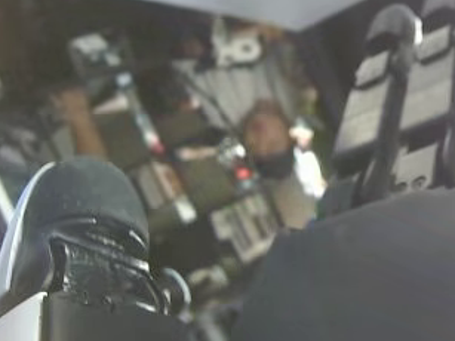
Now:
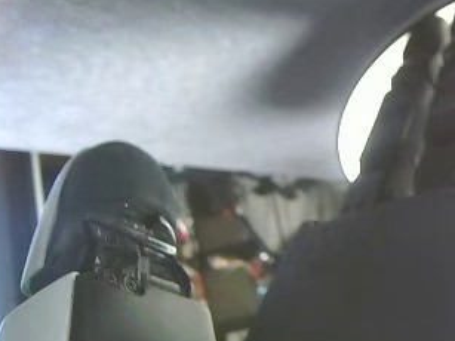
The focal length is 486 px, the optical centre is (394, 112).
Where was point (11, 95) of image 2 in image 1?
out of view
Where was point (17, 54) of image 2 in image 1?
out of view
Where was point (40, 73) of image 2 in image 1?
out of view
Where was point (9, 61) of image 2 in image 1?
out of view
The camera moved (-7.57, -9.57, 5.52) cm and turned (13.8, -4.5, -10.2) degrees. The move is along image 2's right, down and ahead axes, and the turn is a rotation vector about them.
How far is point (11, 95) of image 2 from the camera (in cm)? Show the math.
Match in image 1: out of view, so can't triangulate
Estimated depth ~ 18.2 cm
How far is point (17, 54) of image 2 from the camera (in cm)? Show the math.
Match in image 1: out of view, so can't triangulate
Estimated depth ~ 15.6 cm
